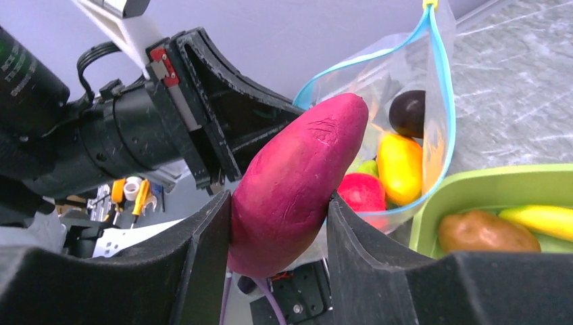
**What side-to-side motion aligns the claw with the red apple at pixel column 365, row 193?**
Right by 3.2in

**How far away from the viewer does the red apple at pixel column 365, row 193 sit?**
11.8in

